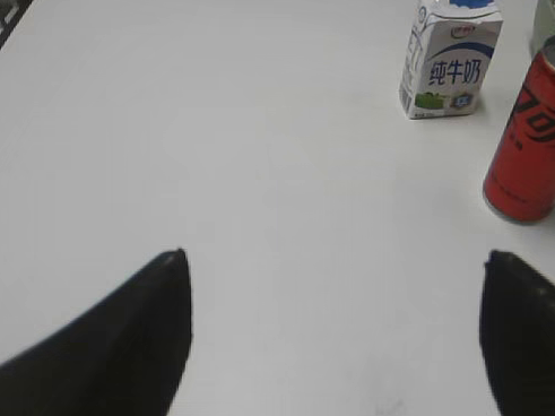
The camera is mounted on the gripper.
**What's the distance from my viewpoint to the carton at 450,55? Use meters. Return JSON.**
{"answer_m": 0.454}

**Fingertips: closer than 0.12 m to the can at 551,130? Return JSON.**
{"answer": false}

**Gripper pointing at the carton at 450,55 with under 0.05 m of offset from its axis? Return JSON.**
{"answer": false}

